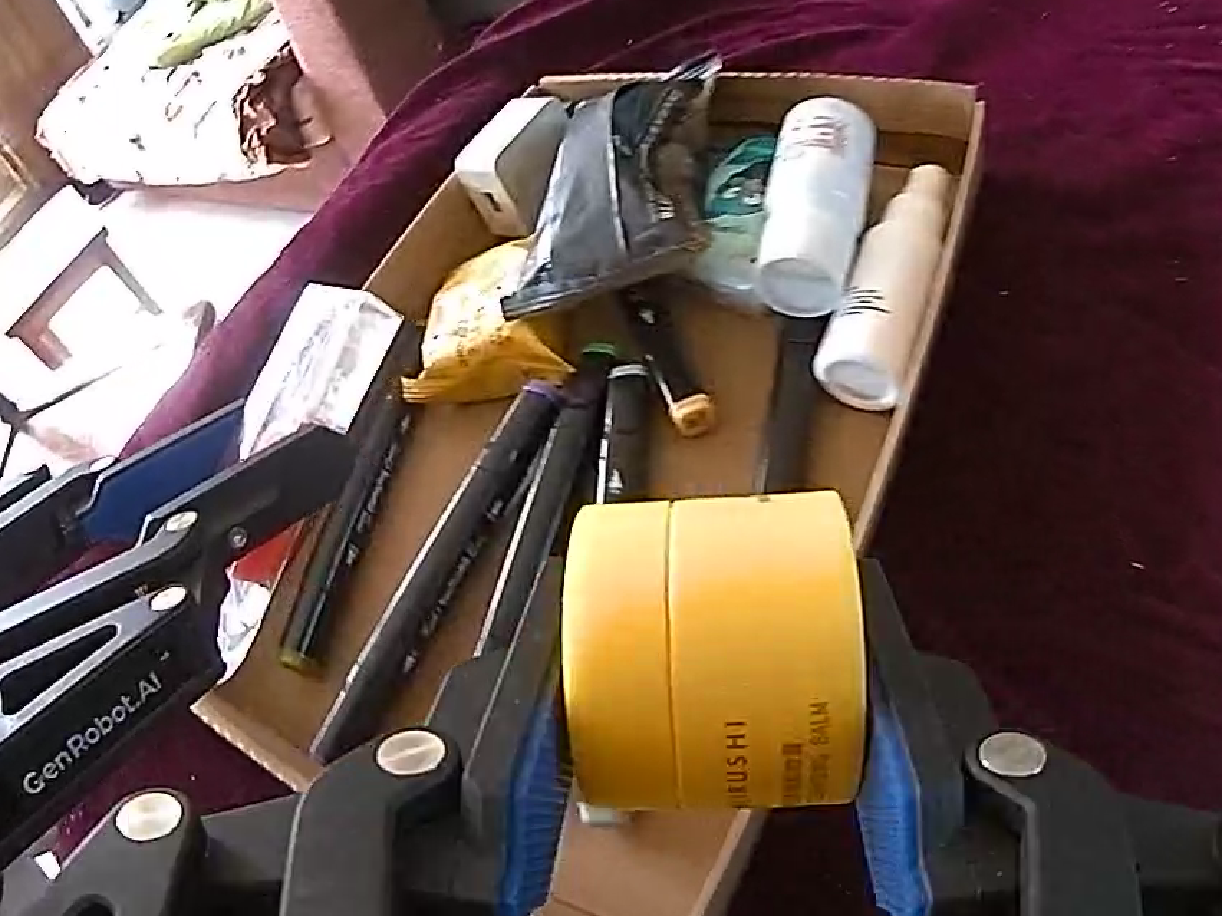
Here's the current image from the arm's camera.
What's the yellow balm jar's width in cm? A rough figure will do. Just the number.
3
